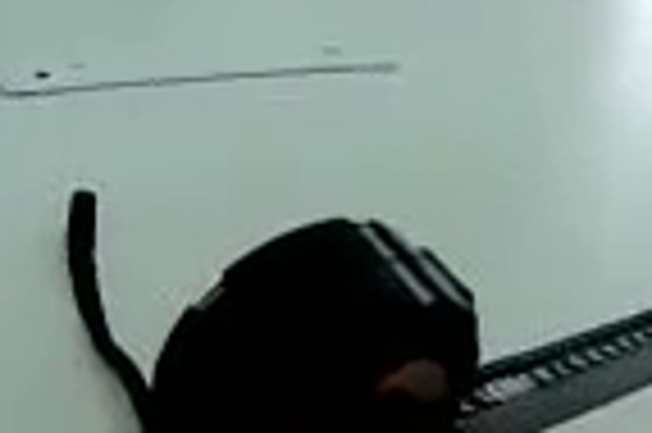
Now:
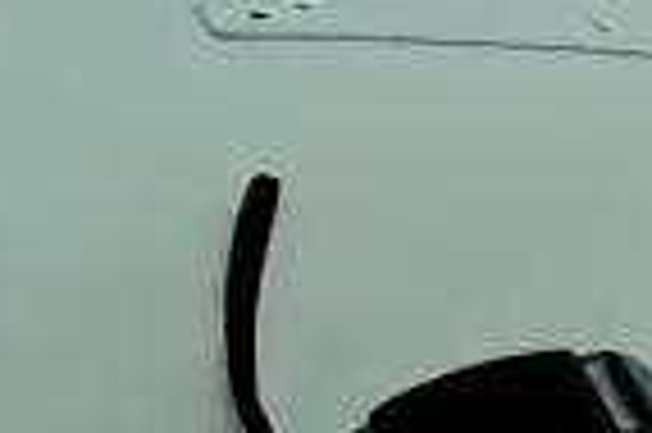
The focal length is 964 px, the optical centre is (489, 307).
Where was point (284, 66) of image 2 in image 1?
[72, 112]
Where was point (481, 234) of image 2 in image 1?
[259, 216]
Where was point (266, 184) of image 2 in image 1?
[85, 197]
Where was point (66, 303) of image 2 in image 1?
out of view
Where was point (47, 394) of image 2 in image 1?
out of view
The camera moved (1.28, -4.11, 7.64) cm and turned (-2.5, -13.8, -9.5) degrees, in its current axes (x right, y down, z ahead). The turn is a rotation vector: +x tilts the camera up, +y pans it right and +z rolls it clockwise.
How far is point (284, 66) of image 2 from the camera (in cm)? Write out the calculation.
Same point in image 1: (72, 112)
Lens distortion: too large to triangulate
Estimated depth ≈ 45.2 cm
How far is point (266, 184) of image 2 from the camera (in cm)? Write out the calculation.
Same point in image 1: (85, 197)
Lens distortion: too large to triangulate
Estimated depth ≈ 33.6 cm
